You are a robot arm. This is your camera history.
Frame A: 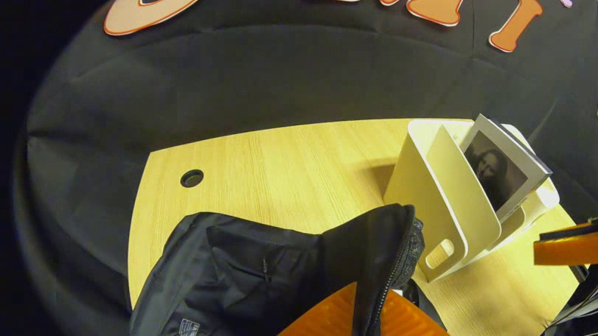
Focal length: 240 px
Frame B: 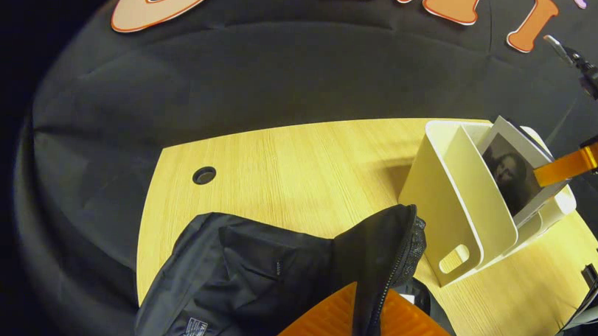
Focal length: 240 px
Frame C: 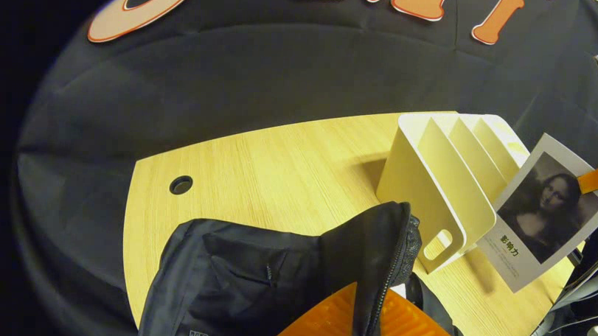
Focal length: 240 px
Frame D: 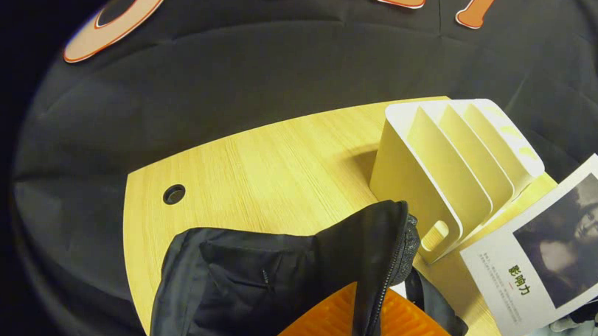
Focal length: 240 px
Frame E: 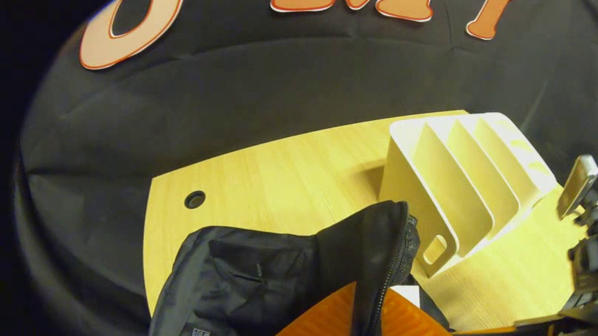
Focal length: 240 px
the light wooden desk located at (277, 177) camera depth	562 mm
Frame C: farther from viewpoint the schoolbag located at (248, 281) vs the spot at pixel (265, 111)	the spot at pixel (265, 111)
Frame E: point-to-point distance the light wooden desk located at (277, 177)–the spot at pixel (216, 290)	330 mm
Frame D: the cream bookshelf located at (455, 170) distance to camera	322 mm
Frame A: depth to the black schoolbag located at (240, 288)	287 mm
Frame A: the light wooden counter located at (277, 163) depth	555 mm
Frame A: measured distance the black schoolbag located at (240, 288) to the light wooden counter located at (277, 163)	335 mm
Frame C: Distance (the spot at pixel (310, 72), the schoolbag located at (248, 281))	502 mm
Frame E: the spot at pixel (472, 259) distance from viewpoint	324 mm
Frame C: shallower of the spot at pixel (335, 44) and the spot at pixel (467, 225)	the spot at pixel (467, 225)
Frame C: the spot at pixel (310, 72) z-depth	528 mm
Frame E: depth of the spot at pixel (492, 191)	318 mm
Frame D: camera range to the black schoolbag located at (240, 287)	286 mm
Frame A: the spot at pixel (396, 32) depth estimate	442 mm
